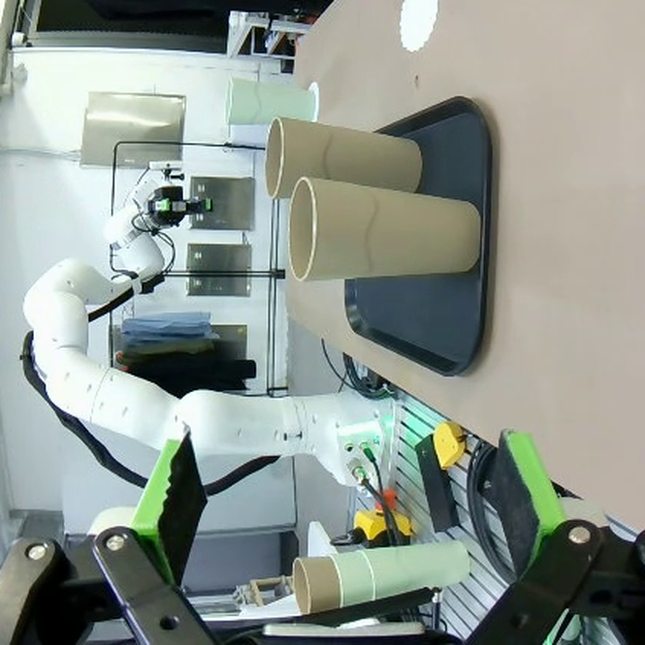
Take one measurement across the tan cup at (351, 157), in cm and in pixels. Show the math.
Actual size ≈ 17.0 cm
Edges: (266, 157), (420, 157)
Apparent size = 420 - 266 = 154 px
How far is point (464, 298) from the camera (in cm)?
50.6
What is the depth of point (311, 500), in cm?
444.1
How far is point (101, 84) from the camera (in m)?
4.04
